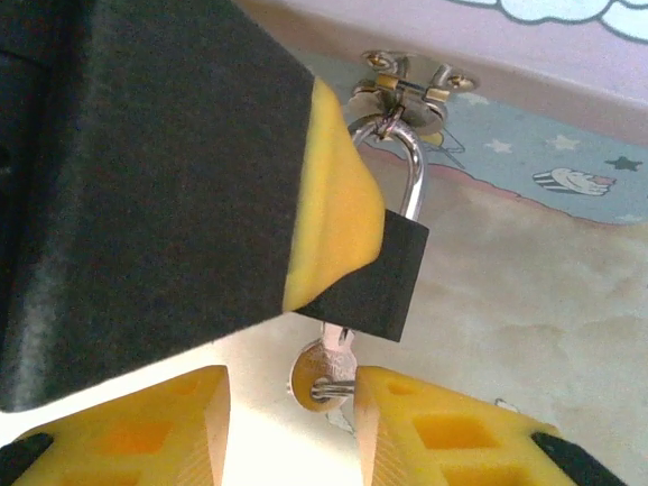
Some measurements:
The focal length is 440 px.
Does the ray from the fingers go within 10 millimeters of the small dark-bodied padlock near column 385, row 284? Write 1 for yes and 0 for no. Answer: 0
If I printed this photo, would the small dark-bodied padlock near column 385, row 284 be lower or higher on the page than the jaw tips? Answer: higher
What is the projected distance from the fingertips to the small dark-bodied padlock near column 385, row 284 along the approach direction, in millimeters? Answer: 14 millimeters
